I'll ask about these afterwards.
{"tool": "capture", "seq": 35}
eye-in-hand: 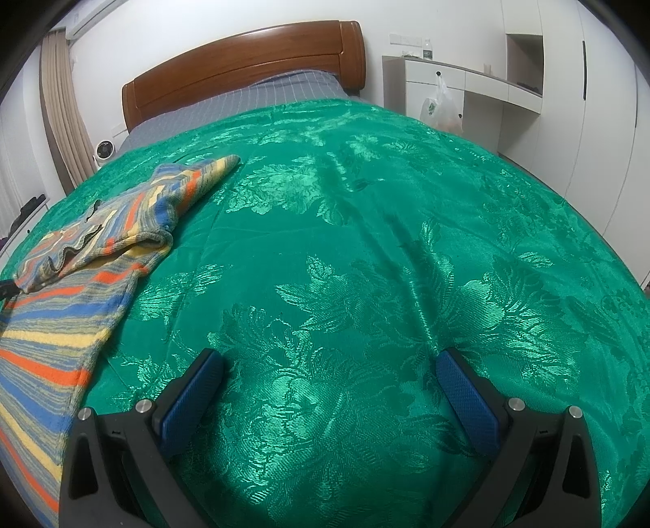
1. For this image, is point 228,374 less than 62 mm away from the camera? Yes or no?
No.
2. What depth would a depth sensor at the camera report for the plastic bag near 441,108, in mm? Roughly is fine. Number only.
1134
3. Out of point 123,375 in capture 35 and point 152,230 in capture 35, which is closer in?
point 123,375 in capture 35
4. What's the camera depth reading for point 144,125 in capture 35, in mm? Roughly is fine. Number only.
1147
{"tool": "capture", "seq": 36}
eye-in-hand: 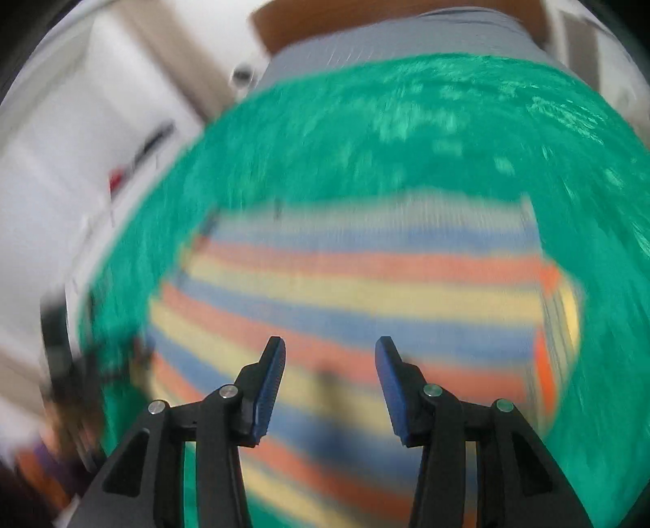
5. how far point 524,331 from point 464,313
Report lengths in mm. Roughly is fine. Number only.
48
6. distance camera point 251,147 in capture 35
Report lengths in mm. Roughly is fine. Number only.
331
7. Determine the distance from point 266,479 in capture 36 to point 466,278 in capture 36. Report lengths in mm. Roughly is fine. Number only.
216
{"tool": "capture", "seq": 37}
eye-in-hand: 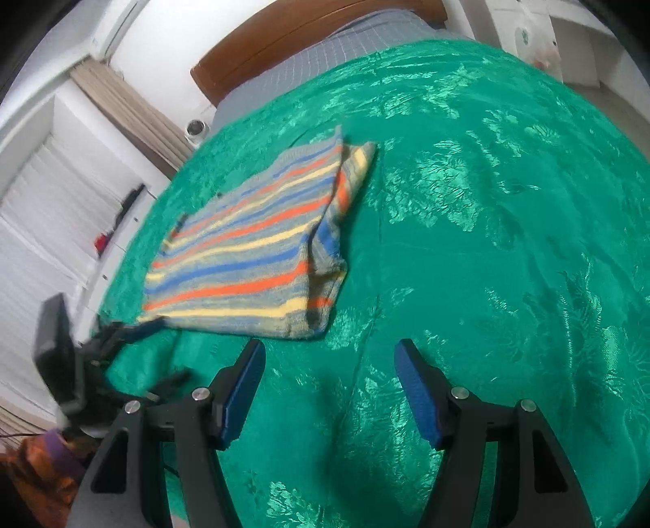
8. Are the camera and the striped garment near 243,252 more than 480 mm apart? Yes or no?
No.
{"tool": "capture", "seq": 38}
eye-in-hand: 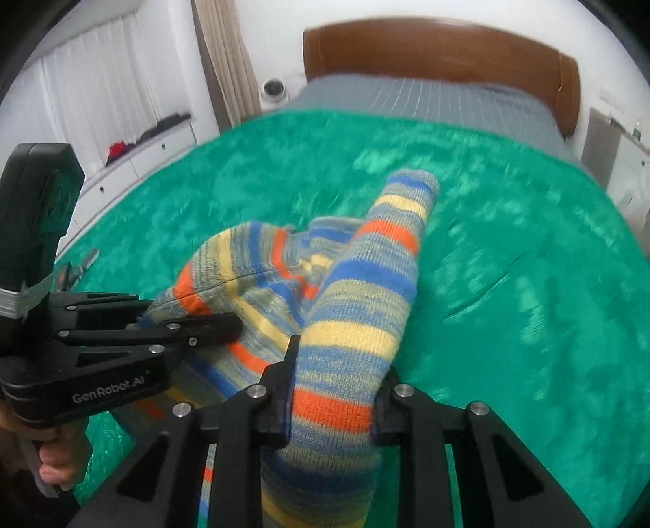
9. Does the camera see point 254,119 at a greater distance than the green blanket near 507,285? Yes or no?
Yes.
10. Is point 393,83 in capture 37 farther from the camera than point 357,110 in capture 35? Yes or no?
No.
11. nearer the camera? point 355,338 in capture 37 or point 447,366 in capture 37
point 447,366 in capture 37
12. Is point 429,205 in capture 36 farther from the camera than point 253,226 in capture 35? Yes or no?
Yes.
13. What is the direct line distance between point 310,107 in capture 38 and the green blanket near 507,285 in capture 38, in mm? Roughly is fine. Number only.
1126
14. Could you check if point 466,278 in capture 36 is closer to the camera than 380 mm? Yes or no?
Yes.
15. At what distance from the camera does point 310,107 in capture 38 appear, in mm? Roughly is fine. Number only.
962
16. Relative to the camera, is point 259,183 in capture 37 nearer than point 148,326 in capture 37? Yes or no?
No.
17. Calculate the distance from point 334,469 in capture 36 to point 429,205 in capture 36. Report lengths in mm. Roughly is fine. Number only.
229
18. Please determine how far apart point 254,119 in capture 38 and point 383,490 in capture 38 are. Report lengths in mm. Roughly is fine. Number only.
1322
